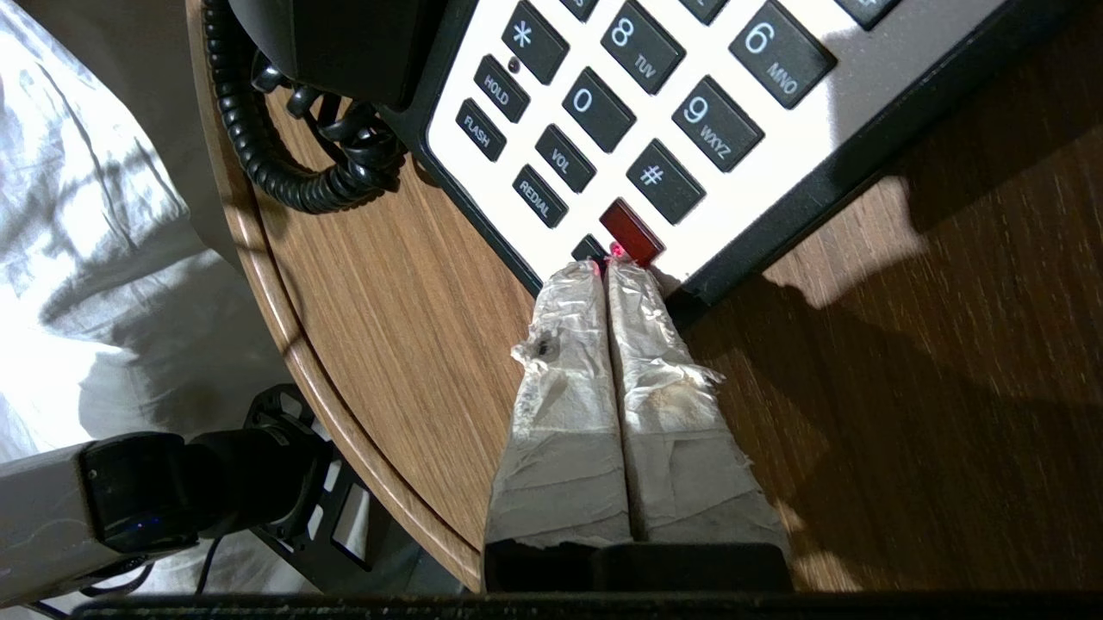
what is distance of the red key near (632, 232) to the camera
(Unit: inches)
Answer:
Approximately 4.8in
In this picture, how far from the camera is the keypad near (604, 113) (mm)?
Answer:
Approximately 114mm
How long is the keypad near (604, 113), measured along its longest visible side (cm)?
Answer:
Approximately 1.5cm
